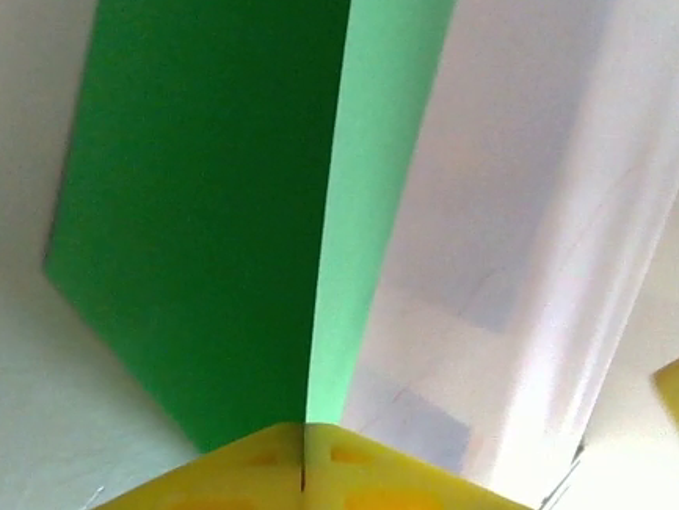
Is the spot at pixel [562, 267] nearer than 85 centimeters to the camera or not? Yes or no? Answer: yes
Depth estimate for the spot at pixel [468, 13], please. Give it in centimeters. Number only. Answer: 16.5
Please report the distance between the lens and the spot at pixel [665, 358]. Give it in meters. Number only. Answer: 0.640
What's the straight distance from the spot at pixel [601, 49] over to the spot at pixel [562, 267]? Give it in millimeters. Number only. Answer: 122
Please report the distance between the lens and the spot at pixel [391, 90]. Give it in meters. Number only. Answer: 0.142
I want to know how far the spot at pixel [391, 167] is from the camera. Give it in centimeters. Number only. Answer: 15.9
